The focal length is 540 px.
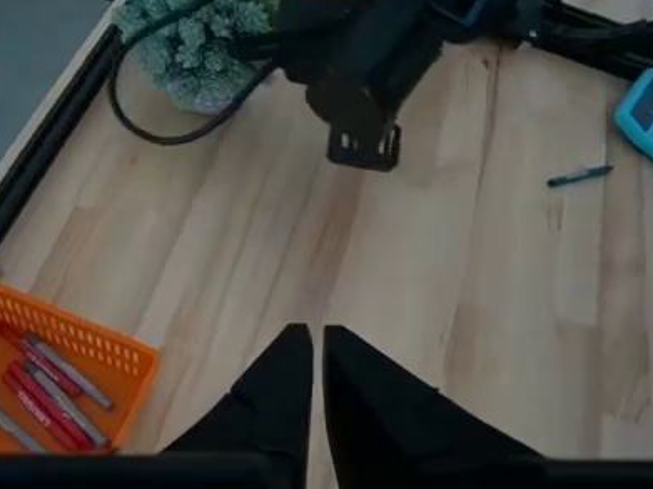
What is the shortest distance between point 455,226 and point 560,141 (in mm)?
191

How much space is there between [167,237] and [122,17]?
0.612ft

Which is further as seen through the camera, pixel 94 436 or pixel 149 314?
pixel 149 314

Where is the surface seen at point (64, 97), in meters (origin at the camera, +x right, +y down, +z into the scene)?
(-0.244, -0.137, 0.485)

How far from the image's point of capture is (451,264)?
0.519 m

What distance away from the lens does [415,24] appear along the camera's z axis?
11.96 inches

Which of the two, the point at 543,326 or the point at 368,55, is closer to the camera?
the point at 368,55

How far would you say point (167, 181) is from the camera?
0.486 meters

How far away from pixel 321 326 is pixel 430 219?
0.529 ft

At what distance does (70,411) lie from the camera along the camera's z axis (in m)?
0.369

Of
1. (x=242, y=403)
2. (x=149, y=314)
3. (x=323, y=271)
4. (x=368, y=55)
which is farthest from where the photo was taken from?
(x=323, y=271)

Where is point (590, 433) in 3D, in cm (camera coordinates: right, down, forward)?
(22.3, 16.1, 47.4)

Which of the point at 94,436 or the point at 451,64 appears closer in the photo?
the point at 94,436

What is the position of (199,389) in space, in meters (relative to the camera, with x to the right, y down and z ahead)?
(-0.098, 0.112, 0.407)

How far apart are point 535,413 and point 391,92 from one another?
0.311m

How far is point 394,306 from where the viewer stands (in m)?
0.484

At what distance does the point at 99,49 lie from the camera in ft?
1.727

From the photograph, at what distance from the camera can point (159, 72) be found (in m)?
0.432

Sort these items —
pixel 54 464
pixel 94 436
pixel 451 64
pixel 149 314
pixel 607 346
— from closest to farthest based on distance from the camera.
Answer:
pixel 54 464 → pixel 94 436 → pixel 149 314 → pixel 607 346 → pixel 451 64

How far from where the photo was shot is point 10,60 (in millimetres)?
1492

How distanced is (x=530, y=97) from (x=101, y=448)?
0.584m

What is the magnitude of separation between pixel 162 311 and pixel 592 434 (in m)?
0.376

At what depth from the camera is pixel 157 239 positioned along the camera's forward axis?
1.497 feet
